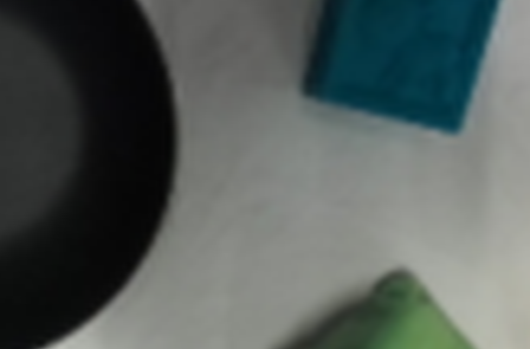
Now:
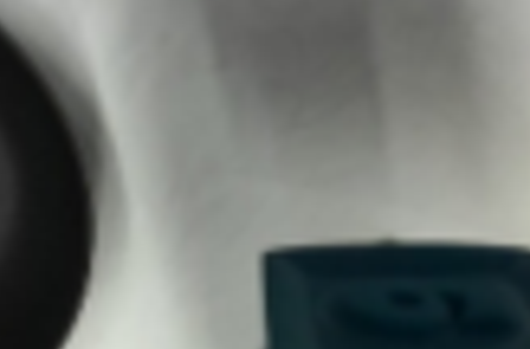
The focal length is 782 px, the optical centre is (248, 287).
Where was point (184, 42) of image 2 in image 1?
[259, 55]
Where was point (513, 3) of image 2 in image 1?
out of view
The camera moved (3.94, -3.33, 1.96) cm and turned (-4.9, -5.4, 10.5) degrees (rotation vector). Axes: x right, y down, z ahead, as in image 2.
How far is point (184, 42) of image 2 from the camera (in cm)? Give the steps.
Match in image 1: (259, 55)
Lens distortion: small
Corrected for the turn = (259, 55) rotated by (4.9, 5.4, -10.5) degrees = (284, -25)
Shift in x = 284 - 184 = 100 px
Pixels from centre = 284 - 248 = 36 px
Depth = (focal length * move right - pixels from centre * move ahead) / shift = (782 * 3.94 - 36 * 1.96) / 100 = (3081.08 - 70.56) / 100 = 3010.52 / 100 = 30.1 cm
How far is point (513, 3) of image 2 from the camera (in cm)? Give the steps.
Match in image 1: out of view, so can't triangulate
Depth ~ 29.8 cm
